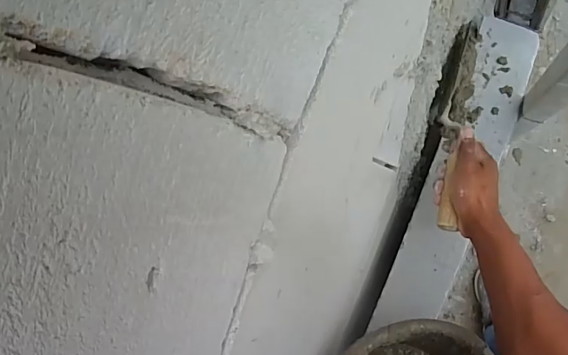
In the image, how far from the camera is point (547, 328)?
1.201ft

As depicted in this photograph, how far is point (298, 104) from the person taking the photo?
21.4 centimetres

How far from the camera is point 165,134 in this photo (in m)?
0.13

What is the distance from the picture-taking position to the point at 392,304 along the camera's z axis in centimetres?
67.6

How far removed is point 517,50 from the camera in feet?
2.05

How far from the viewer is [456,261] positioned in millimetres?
650

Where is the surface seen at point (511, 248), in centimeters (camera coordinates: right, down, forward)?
(24.6, 7.5, 44.5)

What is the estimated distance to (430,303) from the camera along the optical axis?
0.65 m

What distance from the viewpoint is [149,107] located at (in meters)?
0.12

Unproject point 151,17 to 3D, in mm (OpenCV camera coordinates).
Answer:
(-34, -40, 105)

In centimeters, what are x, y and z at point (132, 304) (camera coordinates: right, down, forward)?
(-5.1, 4.1, 14.1)

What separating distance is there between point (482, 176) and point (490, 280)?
5.09 inches

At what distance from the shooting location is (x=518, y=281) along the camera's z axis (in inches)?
16.56
